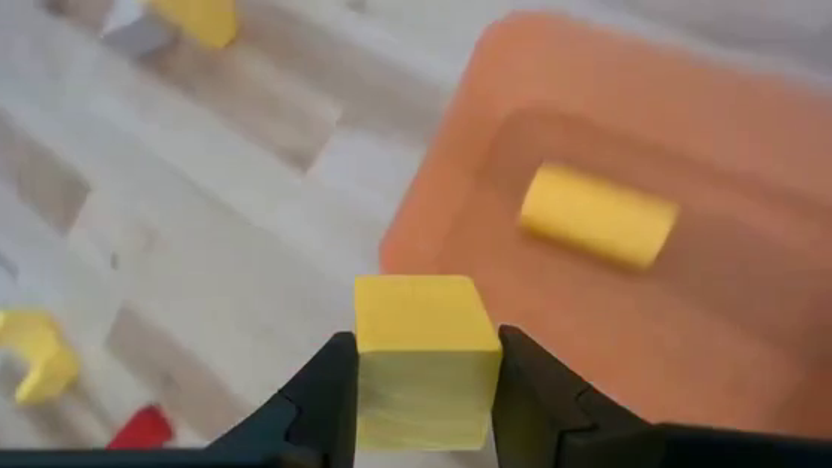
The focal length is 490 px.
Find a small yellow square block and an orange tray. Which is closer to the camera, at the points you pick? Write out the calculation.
Small yellow square block: at (425, 336), depth ≈ 10.1 cm
Orange tray: at (698, 336), depth ≈ 22.7 cm
Comparison: 10.1 < 22.7
Closer: small yellow square block
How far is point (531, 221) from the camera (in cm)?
24.0
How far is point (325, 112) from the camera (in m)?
0.295
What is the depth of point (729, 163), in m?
0.227
